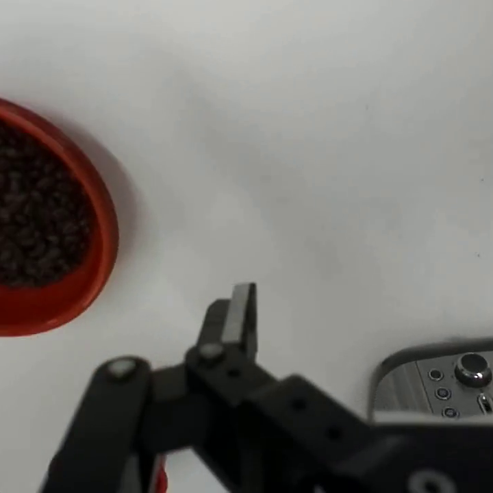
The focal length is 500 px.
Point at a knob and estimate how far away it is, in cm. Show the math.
Pixel: (474, 372)
Opposite edges: (473, 352), (473, 387)
Size in the image = 387 - 352 = 35 px
Real size ≈ 2.7 cm
Distance from the camera = focal length * real size / size in the image = 500 * 2.7 / 35 = 38.6 cm
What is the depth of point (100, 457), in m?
0.09
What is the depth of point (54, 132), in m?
0.29
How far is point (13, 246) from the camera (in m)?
0.35
